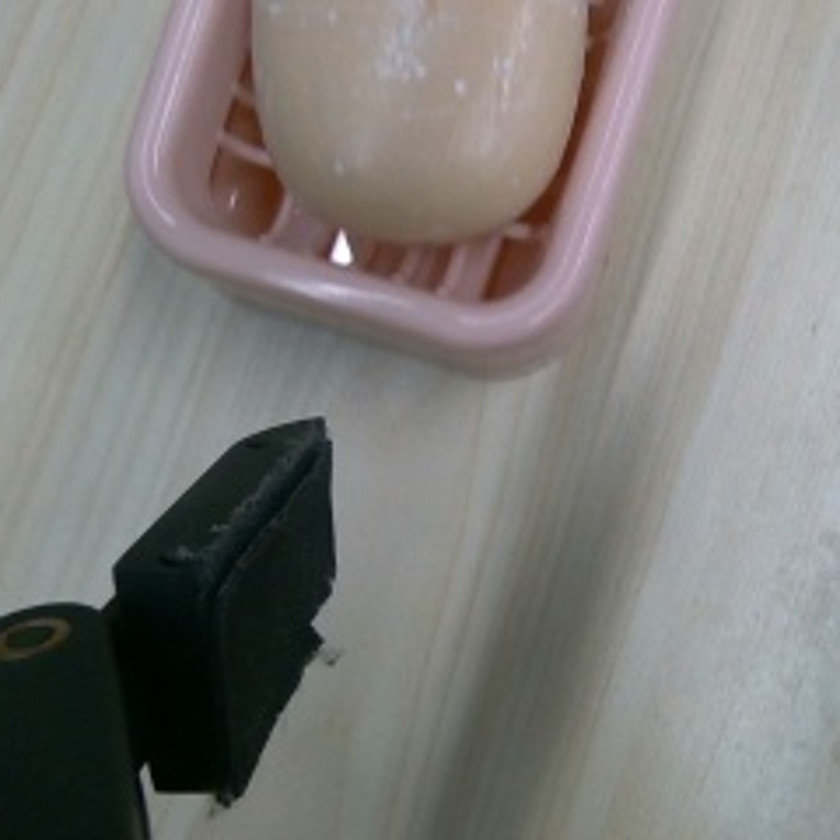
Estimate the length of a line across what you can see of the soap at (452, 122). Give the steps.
True span ≈ 5.2 cm
Edge pixels: (260, 122), (572, 122)
Span in pixels = 572 - 260 = 312 px
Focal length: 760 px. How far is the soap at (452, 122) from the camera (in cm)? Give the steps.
Depth = focal length × true span / span in pixels = 760 × 5.2 / 312 = 12.7 cm
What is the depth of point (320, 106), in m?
0.122
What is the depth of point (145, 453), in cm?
16.2
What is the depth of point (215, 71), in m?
0.140
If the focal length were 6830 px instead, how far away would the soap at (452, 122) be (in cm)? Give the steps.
Depth = focal length × true span / span in pixels = 6830 × 5.2 / 312 = 113.8 cm
